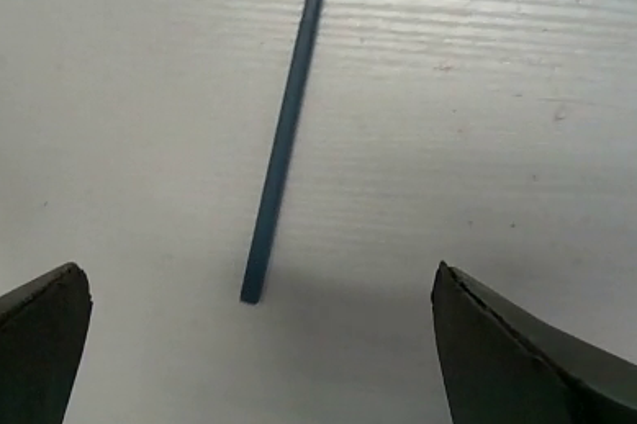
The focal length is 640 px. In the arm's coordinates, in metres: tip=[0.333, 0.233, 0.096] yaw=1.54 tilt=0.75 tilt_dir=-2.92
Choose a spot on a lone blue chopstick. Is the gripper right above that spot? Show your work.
Lone blue chopstick: at (295, 87)
Going straight down, the gripper lands at: (325, 219)
Gap right in the image ≈ -0.010 m
Gap up in the image ≈ 0.047 m
Image right, in the arm's axes = (cos(yaw), sin(yaw)) = (cos(1.54), sin(1.54)) = (0.031, 1.000)
Image up, in the arm's axes = (-sin(yaw), cos(yaw)) = (-1.000, 0.031)
Move = gap right * image right + gap up * image up = -0.010 * (0.031, 1.000) + 0.047 * (-1.000, 0.031) = (-0.047, -0.009) m
New position = tip + move = (0.333, 0.233) + (-0.047, -0.009) = (0.286, 0.224) m
Length of the move = sqrt((-0.047)^2 + (-0.009)^2) = 0.048 m
Lined up (within 0.02 m)? 0.048 >= 0.02, so no
